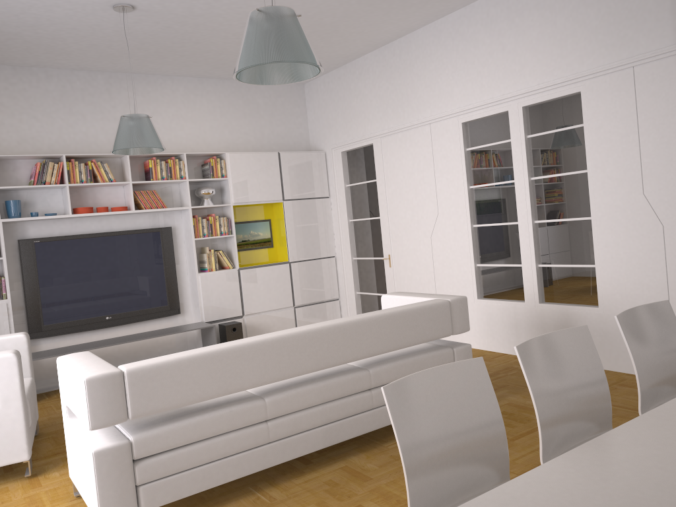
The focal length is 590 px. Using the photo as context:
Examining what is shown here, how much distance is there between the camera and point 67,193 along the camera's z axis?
6.29 metres

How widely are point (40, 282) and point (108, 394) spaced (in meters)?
4.06

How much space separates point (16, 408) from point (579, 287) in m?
4.48

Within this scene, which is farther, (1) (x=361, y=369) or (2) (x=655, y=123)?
(2) (x=655, y=123)

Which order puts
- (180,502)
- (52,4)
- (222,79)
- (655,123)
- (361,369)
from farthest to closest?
(222,79), (52,4), (655,123), (361,369), (180,502)

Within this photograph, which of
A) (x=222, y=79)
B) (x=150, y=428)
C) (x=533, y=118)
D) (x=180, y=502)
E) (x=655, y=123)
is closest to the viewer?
(x=150, y=428)

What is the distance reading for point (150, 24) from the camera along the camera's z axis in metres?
5.53

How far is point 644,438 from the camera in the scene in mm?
1787

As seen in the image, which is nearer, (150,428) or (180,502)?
(150,428)

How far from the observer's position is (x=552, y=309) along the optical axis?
5.37m

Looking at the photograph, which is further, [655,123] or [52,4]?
[52,4]

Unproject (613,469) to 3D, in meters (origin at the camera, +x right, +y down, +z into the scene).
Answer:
(0.76, 0.63, 1.61)

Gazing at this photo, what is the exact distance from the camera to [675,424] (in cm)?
188

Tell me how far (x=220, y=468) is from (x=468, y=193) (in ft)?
12.9

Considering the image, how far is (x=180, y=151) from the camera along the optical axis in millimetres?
7384

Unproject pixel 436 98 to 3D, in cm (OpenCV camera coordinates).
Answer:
(106, -154, 631)

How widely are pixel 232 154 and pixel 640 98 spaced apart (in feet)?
15.2

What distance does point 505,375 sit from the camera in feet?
16.8

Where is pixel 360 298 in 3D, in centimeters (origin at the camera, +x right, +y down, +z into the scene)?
(30, 78, 796)

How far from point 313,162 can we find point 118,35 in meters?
3.06

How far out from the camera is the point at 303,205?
792 cm

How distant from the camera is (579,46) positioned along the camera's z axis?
4.90 meters

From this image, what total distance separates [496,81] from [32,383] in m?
4.79
